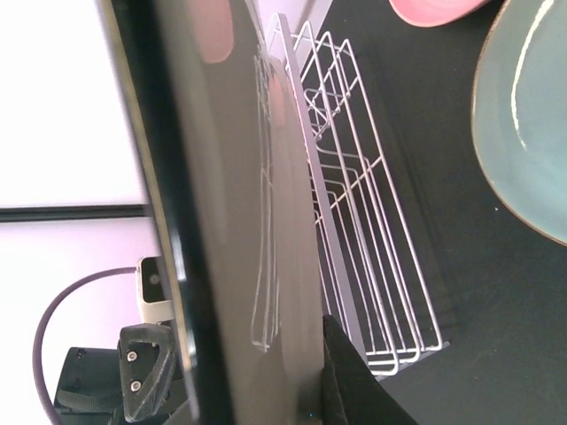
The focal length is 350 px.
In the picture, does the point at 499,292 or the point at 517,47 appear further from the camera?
the point at 499,292

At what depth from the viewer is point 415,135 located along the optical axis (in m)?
0.347

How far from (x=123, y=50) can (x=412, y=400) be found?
0.424m

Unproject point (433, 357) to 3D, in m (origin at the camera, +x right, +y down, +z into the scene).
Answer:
(0.150, 0.140, 0.336)

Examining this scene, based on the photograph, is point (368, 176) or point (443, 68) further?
point (368, 176)

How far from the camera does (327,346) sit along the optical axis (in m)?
0.072

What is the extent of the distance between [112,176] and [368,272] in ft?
2.175

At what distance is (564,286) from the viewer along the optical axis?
0.733 ft

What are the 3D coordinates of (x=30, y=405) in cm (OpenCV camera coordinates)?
(-54.2, 41.6, 74.6)

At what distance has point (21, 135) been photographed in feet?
2.113

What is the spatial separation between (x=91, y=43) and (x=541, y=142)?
563 millimetres

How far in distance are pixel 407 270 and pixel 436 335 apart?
0.068 meters

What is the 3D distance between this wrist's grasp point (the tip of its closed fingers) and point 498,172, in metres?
0.222

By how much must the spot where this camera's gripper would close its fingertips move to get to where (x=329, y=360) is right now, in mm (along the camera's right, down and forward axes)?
(7, -5, -29)

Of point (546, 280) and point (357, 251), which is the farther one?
point (357, 251)

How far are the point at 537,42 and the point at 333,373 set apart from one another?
26.5 centimetres

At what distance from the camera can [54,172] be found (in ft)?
2.500

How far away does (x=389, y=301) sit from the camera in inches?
15.64

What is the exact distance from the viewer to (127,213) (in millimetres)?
954

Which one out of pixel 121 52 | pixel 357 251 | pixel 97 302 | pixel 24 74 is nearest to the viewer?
pixel 121 52

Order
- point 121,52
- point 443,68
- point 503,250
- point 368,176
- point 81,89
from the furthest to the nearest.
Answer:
point 81,89 > point 368,176 > point 443,68 > point 503,250 > point 121,52

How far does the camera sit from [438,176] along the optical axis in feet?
1.053

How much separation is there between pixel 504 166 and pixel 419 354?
0.192 m

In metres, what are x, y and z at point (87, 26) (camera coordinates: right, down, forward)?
(-0.267, -0.260, 0.475)

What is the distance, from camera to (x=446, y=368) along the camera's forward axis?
321mm

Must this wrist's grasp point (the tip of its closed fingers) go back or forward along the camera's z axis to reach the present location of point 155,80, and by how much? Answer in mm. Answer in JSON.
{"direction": "back", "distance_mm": 49}

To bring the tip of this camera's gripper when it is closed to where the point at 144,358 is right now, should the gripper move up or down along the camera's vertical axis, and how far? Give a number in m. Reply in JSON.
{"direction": "down", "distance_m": 0.073}
